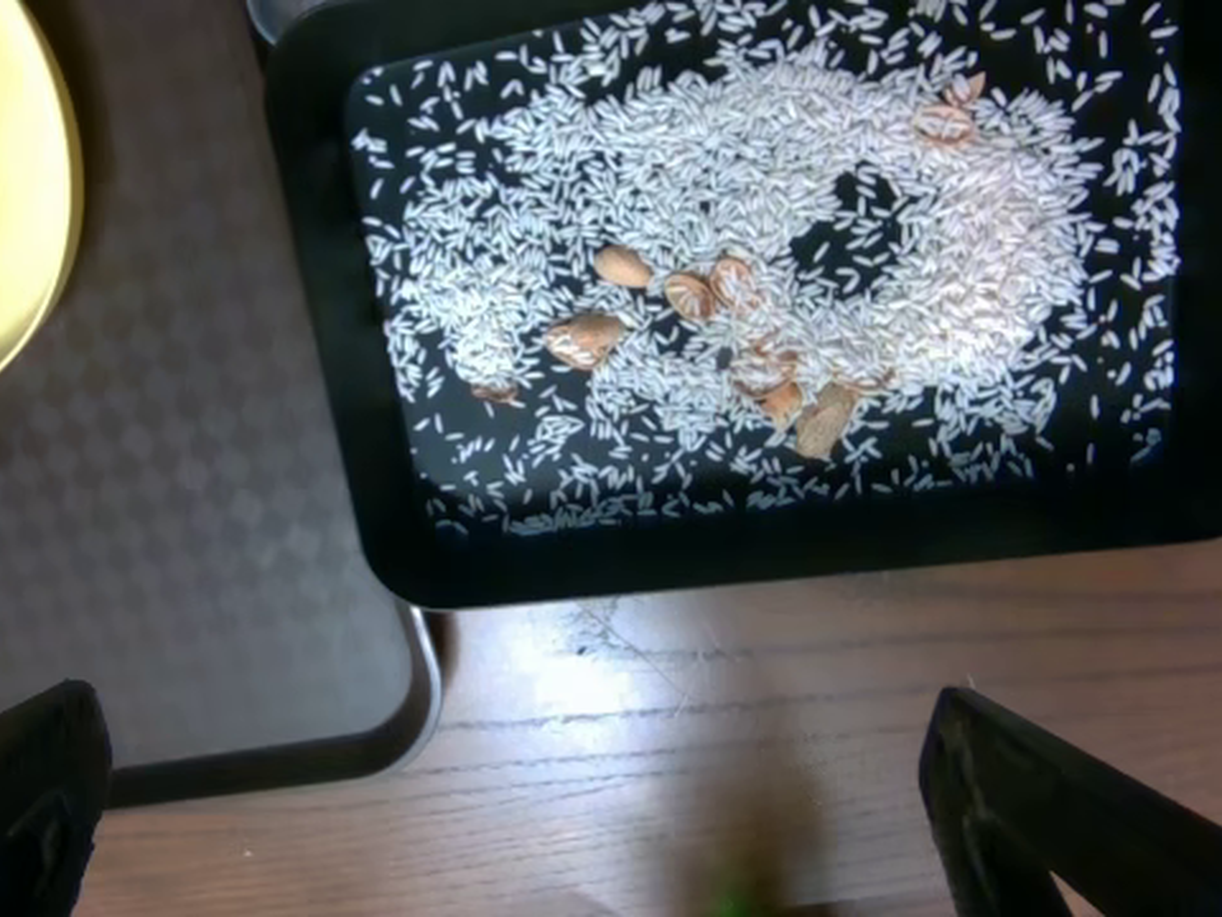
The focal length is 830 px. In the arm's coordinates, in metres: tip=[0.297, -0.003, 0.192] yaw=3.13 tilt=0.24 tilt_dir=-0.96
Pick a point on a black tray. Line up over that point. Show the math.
Black tray: pixel (1220, 475)
Spot straight below the gripper: (588, 423)
Gap right in the picture: about 0.194 m
Gap up in the picture: about -0.008 m
Picture right, in the arm's axes = (cos(yaw), sin(yaw)) = (cos(3.13), sin(3.13)) = (-1.000, 0.012)
Picture up, in the arm's axes = (-sin(yaw), cos(yaw)) = (-0.012, -1.000)
Move = gap right * picture right + gap up * picture up = 0.194 * (-1.000, 0.012) + (-0.008) * (-0.012, -1.000) = (-0.194, 0.010) m
Goal = tip + move = (0.297, -0.003) + (-0.194, 0.010) = (0.103, 0.007) m
Distance to move = sqrt((-0.194)^2 + 0.010^2) = 0.194 m
Lined up before moving (within 0.02 m)? 0.194 >= 0.02, so no
